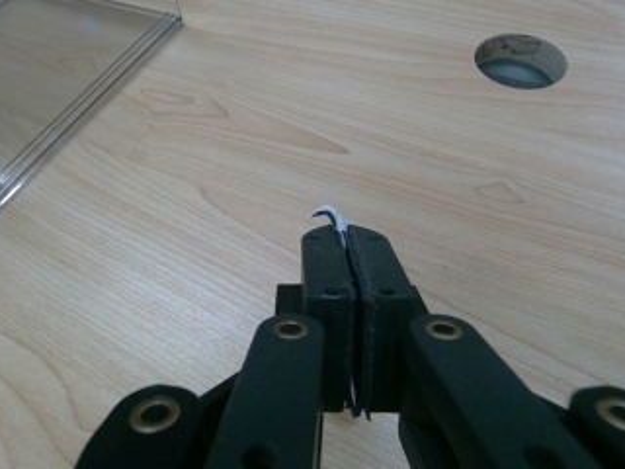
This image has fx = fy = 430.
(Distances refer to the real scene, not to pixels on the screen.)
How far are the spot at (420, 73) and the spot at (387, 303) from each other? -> Taking depth into account, the spot at (420, 73) and the spot at (387, 303) are 198 millimeters apart.
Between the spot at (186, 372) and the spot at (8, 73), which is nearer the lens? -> The nearer to the camera, of the spot at (8, 73) and the spot at (186, 372), is the spot at (186, 372).
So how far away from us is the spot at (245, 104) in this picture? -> In this image, the depth of the spot at (245, 104) is roughly 237 millimeters.
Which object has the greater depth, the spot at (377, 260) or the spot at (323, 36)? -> Comparing how far the spot at (377, 260) and the spot at (323, 36) are from the camera, the farther is the spot at (323, 36).
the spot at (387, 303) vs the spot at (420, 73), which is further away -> Comparing how far the spot at (387, 303) and the spot at (420, 73) are from the camera, the farther is the spot at (420, 73).
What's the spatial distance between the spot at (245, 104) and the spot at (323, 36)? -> Measured point to point, the spot at (245, 104) and the spot at (323, 36) are 73 millimeters apart.
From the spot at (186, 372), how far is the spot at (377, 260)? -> Between the spot at (186, 372) and the spot at (377, 260), the distance is 103 millimeters.
